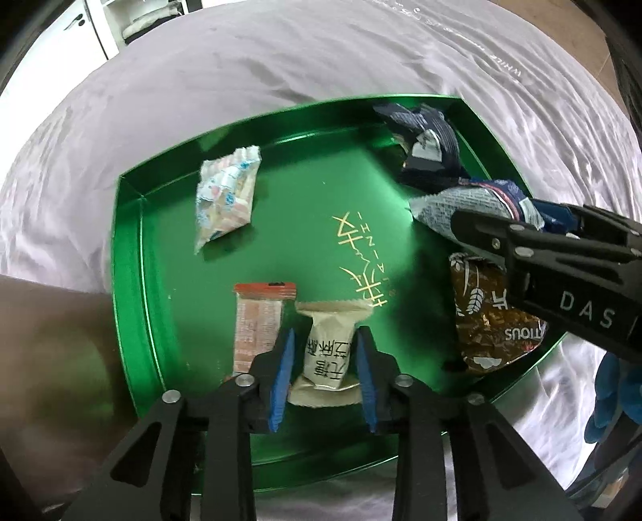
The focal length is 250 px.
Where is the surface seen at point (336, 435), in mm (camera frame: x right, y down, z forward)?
(8, 92, 115)

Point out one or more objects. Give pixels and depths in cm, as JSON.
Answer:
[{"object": "cream packet", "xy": [327, 352], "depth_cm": 10.9}, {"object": "pale pink-and-blue packet", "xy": [227, 192], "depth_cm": 12.8}, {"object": "red-striped packet", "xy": [257, 328], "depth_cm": 11.7}, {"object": "green tray", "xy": [133, 256], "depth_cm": 13.3}]

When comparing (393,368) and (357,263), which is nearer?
(393,368)

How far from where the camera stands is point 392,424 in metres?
0.064

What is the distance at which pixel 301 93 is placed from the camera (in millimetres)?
168

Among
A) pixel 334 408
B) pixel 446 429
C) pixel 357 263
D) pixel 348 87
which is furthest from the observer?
pixel 348 87

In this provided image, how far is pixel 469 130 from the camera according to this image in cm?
16.5

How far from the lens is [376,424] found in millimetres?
64

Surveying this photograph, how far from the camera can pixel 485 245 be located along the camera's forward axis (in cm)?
9.4

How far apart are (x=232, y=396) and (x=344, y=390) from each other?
0.056 metres

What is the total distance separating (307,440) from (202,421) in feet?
0.244

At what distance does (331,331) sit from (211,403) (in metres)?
0.061

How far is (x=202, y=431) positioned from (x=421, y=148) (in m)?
0.189

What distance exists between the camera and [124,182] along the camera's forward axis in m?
0.131

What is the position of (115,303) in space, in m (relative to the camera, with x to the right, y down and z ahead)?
(-0.118, 0.019, 0.104)

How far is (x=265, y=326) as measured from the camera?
0.386ft

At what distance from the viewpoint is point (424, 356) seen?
0.127 meters

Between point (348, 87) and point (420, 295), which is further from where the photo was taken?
point (348, 87)
